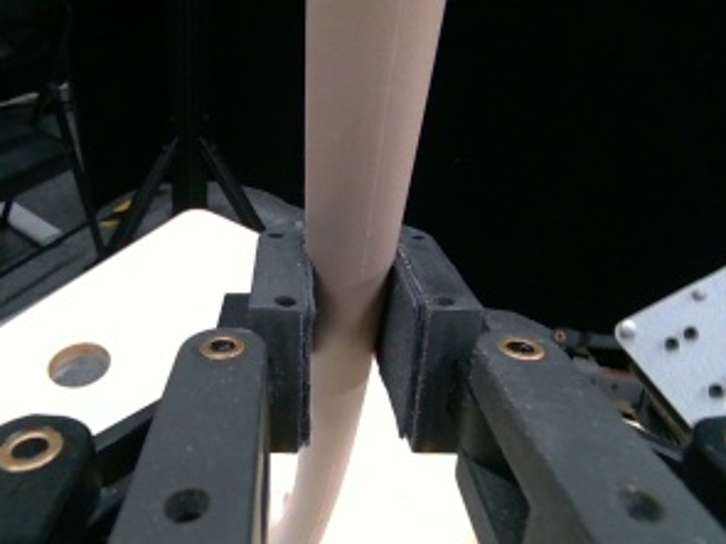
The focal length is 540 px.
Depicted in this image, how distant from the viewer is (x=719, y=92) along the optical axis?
95.7cm

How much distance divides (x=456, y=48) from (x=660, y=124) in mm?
406

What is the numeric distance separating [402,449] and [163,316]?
24.3cm

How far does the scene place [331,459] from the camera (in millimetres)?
130

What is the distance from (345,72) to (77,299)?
488 mm

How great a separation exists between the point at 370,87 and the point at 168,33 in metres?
1.43

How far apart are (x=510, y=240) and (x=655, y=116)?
38.6 centimetres

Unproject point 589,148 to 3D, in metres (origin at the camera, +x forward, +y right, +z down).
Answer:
(1.097, 0.439, -0.242)

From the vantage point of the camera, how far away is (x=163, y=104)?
1465mm

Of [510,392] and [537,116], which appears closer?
[510,392]

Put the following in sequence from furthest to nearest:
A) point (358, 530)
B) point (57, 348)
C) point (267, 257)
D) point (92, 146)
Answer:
point (92, 146) → point (57, 348) → point (358, 530) → point (267, 257)

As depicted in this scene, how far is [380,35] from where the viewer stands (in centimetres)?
6.8

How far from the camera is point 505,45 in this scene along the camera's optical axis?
3.516 ft

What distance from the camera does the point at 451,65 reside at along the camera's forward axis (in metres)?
1.14

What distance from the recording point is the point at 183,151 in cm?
145.4

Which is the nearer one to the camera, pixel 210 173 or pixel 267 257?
pixel 267 257

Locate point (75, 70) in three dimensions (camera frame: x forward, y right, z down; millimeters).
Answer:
(1198, -687, -482)

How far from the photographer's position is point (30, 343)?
0.43 m

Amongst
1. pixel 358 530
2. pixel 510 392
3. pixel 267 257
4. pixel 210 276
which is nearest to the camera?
pixel 510 392

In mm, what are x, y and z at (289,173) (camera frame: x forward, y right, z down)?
(1528, -217, -284)

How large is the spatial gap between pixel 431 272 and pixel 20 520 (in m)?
0.07

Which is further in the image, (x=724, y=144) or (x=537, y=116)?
(x=537, y=116)

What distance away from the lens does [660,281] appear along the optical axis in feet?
3.83
